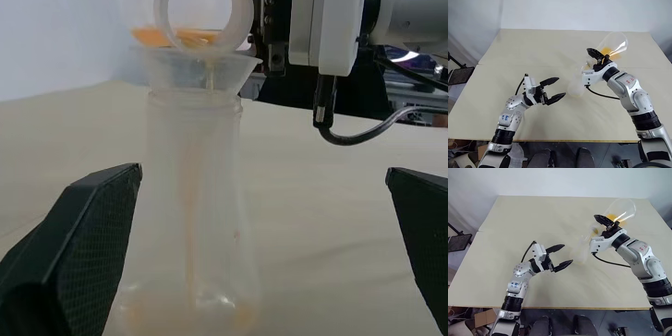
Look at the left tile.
Range to pixel (323, 83)? Reply in plain English.

Maybe 187 millimetres.

What distance is pixel (123, 265) from the camera at? Reply in plain English.

I'd estimate 87 millimetres.

Estimate the camera's range to pixel (78, 304). Reply in plain English.

Maybe 65 millimetres.

Find the difference in distance from the camera, pixel (334, 64) versus pixel (126, 237). Reply in plain English.

Just about 73 millimetres.

